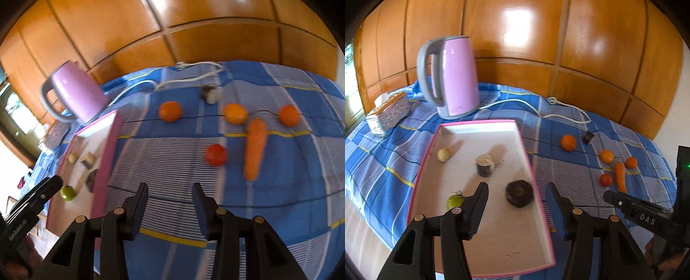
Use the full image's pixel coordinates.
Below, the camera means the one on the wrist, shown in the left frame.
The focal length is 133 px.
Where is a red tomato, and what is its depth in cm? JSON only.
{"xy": [216, 155], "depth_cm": 15.6}
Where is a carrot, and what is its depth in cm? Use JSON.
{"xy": [255, 148], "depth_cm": 14.1}
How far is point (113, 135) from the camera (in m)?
0.26
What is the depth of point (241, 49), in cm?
29.0
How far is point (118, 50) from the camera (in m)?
0.37
